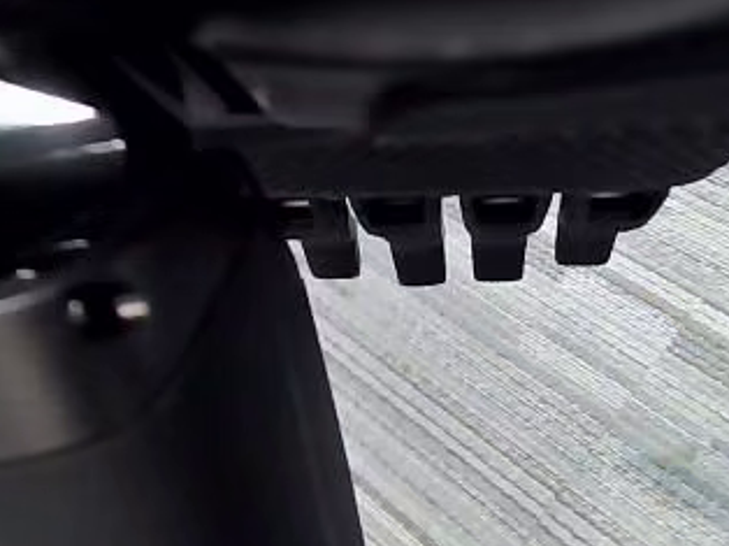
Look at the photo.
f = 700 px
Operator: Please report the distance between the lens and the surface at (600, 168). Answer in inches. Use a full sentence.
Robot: The surface at (600, 168) is at a depth of 2.5 in.
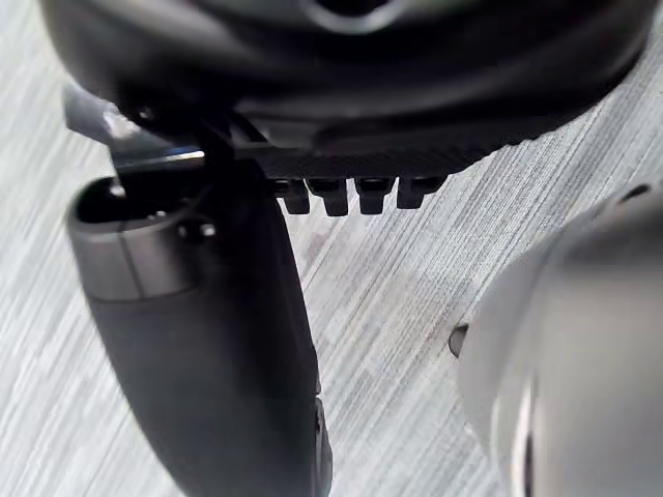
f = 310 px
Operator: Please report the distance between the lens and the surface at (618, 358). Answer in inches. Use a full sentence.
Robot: The surface at (618, 358) is at a depth of 4.2 in.
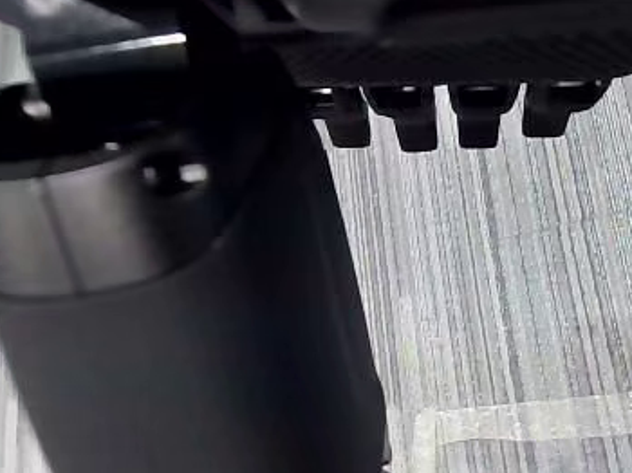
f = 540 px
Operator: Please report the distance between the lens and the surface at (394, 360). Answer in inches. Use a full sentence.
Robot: The surface at (394, 360) is at a depth of 26.2 in.
